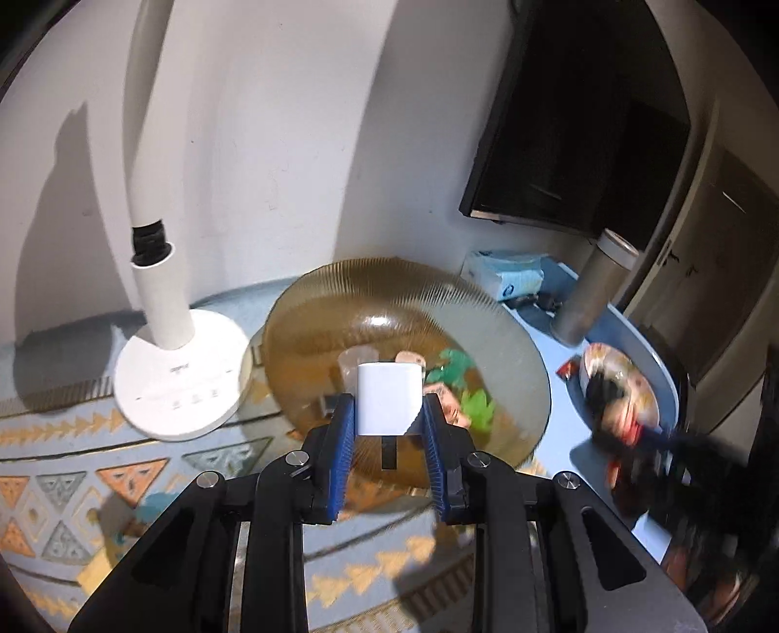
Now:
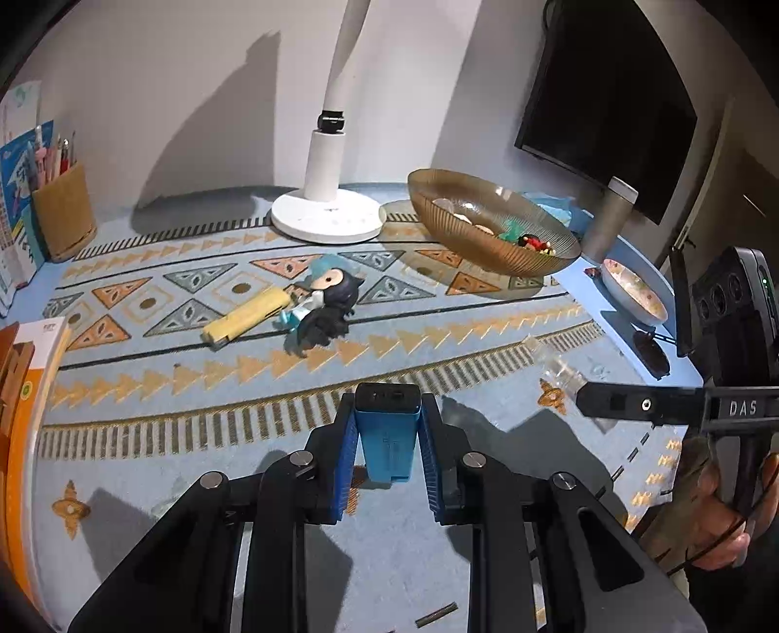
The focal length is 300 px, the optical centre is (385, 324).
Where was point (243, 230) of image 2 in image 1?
[93, 404]
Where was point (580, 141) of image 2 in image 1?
[562, 185]
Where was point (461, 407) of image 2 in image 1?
out of view
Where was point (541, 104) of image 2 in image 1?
[505, 138]
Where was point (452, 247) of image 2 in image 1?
hidden
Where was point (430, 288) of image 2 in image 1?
hidden
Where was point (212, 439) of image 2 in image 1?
out of view
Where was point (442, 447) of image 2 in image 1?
on the gripper
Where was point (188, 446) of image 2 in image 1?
out of view
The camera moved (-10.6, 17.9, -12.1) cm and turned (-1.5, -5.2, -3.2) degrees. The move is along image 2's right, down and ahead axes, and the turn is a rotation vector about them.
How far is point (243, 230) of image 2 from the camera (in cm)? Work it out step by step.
Same point in image 1: (93, 404)
Lens distortion: too large to triangulate
Estimated depth ≈ 33.4 cm
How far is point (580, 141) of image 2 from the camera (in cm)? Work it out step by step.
Same point in image 1: (562, 185)
Lens distortion: too large to triangulate
Estimated depth ≈ 41.3 cm
